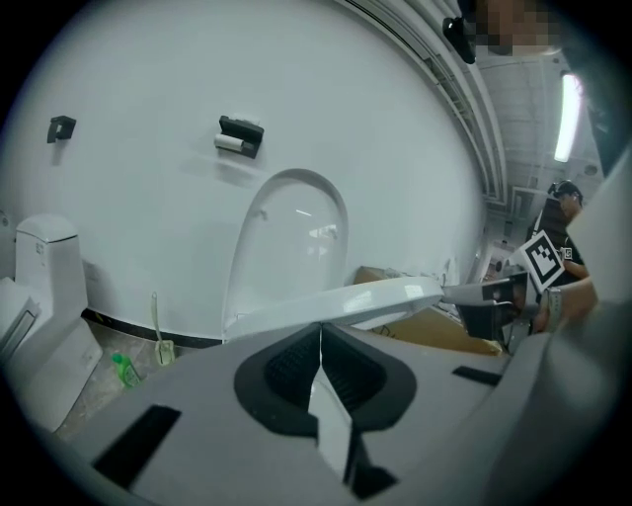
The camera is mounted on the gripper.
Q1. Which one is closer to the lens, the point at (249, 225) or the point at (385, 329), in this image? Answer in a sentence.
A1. Of the point at (249, 225) and the point at (385, 329), the one in front from the camera's view is the point at (249, 225).

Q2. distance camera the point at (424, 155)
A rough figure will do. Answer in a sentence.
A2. The distance from the camera to the point at (424, 155) is 90 cm.

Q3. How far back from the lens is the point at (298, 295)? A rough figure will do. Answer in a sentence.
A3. In camera coordinates, the point at (298, 295) has a depth of 50 cm.

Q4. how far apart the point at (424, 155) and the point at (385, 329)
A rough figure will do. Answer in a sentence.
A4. The 3D distance between the point at (424, 155) and the point at (385, 329) comes to 127 cm.

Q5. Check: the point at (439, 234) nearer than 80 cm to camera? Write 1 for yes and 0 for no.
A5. 0

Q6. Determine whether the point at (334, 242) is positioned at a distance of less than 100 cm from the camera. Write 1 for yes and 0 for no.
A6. 1

